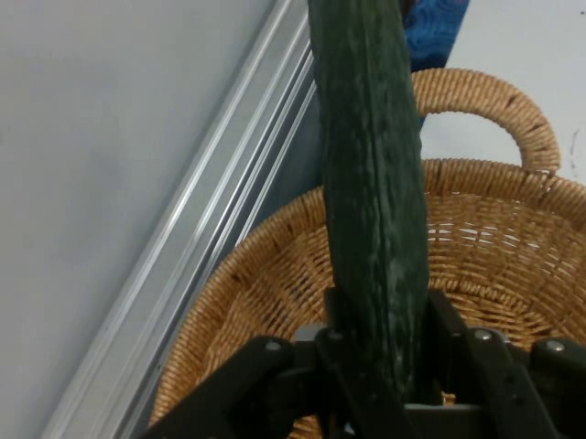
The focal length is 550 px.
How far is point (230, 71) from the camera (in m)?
0.487
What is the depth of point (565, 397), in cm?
13.2
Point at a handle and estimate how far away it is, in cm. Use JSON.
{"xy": [514, 111], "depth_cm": 26.2}
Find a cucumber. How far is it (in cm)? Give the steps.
Pixel: (372, 183)
Opposite edges: (325, 202), (424, 194)
Apparent size = sqrt((424 - 325)^2 + (202 - 194)^2) = 99 px
True size: about 2.8 cm
Depth = focal length * true size / apparent size = 550 * 2.8 / 99 = 15.6 cm
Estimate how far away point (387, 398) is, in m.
0.103
